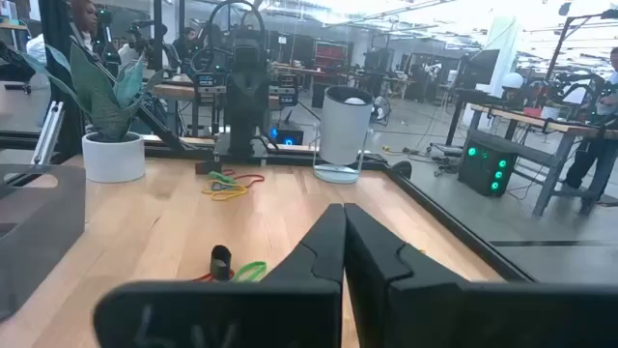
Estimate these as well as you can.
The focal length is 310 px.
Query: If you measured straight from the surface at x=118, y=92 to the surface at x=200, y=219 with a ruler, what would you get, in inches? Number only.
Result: 10.7
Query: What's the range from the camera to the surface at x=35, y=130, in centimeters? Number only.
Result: 68.9
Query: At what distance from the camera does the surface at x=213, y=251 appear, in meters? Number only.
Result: 0.375
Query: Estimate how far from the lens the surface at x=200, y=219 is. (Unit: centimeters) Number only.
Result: 47.6
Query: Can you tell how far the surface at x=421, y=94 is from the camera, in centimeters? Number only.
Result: 433.0
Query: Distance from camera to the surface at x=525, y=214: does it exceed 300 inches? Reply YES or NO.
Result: NO
